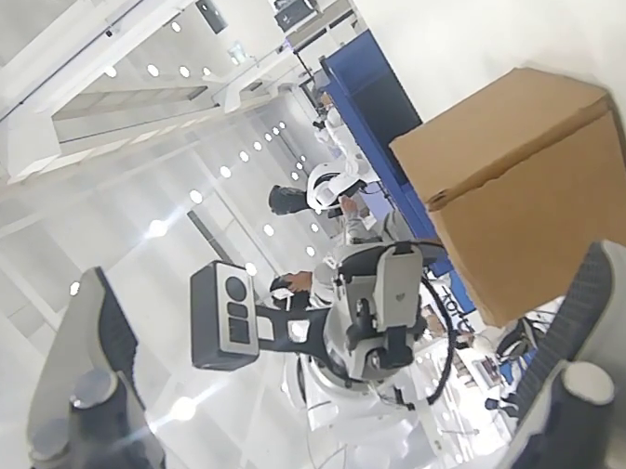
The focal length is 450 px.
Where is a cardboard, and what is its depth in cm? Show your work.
Position in the image: (520, 175)
Edges: (439, 234), (623, 137)
Span in pixels = sqrt((623 - 439)^2 + (234 - 137)^2) = 208 px
Real span: about 8.1 cm
Distance = focal length * real span / span in pixels = 450 * 8.1 / 208 = 17.5 cm
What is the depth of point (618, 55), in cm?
15.3
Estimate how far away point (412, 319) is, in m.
0.25
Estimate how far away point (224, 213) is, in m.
6.62
